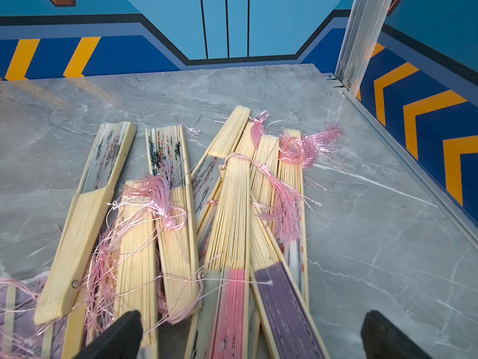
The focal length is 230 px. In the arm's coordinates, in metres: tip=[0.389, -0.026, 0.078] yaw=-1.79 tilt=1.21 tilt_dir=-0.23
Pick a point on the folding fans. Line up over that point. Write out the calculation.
Folding fans: at (232, 224)
Where the gripper would land: (252, 347)
Error right in the image ≈ -0.016 m
Error up in the image ≈ 0.073 m
Image right, in the arm's axes = (cos(yaw), sin(yaw)) = (cos(-1.79), sin(-1.79)) = (-0.217, -0.976)
Image up, in the arm's axes = (-sin(yaw), cos(yaw)) = (0.976, -0.217)
Move = error right × image right + error up × image up = -0.016 × (-0.217, -0.976) + 0.073 × (0.976, -0.217) = (0.075, 0.000) m
Target = tip + move = (0.389, -0.026) + (0.075, 0.000) = (0.464, -0.026) m
Distance to move = √(0.075² + 0.000²) = 0.075 m
Lined up before moving (within 0.02 m)? 0.075 ≥ 0.02, so no
